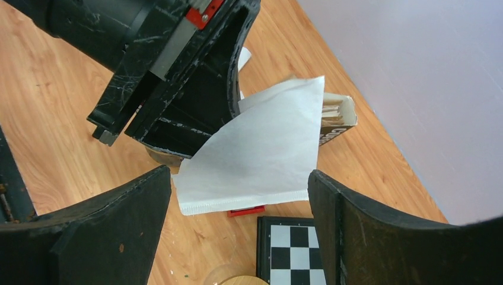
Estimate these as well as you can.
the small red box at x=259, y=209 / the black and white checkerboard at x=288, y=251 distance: 8.7 centimeters
